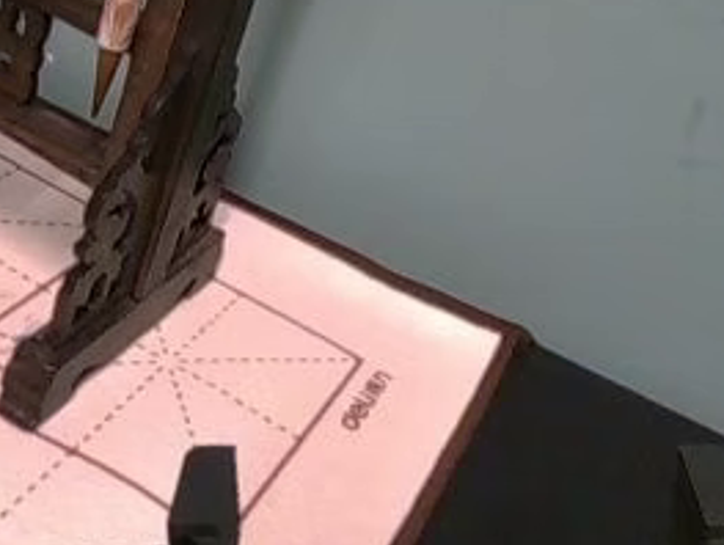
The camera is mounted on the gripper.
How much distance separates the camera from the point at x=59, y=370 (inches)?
Approximately 12.1 in.
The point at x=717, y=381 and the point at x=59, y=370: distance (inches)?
About 9.9 in apart.
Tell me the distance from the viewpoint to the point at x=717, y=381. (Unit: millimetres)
Somewhere near 424 mm.
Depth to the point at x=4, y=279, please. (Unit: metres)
Roughly 0.357 m.
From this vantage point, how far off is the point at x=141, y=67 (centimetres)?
30.0 cm, roughly.
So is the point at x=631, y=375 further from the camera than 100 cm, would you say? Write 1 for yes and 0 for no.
0
